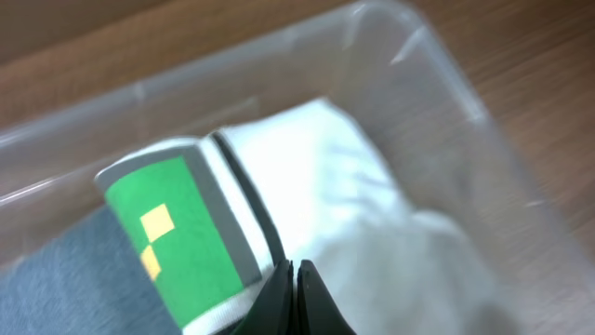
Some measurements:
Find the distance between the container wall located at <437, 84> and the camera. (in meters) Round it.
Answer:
0.32 meters.
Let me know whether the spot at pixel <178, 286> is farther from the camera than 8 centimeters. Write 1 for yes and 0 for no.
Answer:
1
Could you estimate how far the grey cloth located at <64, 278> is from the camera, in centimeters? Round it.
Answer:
13 centimeters.
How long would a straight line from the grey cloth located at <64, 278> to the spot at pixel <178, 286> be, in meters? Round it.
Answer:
0.08 meters.
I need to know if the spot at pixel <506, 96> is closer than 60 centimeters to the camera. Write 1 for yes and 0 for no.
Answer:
1
